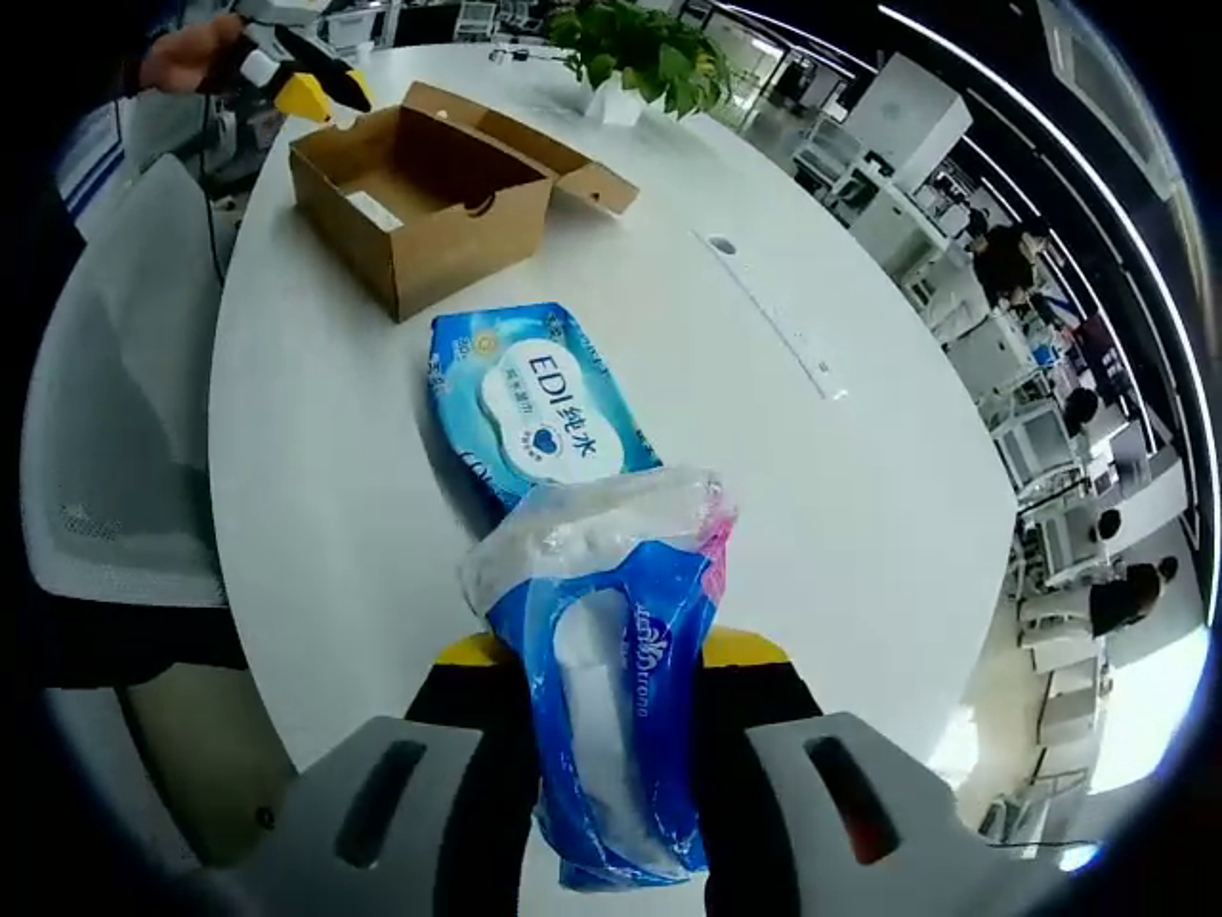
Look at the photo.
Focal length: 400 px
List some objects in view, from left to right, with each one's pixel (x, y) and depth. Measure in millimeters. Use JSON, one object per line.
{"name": "brown cardboard box", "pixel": [436, 193], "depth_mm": 360}
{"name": "blue wet wipes pack", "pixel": [522, 396], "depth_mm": 240}
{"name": "blue wet wipes pack", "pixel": [606, 593], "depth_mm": 81}
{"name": "white desk", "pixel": [871, 541], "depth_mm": 341}
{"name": "white desk", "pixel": [900, 237], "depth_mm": 1990}

